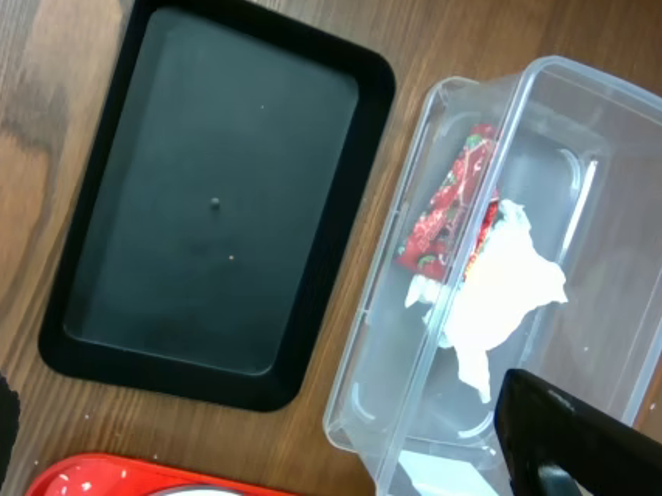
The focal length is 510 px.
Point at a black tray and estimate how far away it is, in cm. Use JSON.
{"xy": [247, 106], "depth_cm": 37.4}
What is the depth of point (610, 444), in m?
0.066
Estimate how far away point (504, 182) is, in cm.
43.2
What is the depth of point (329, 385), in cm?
42.1
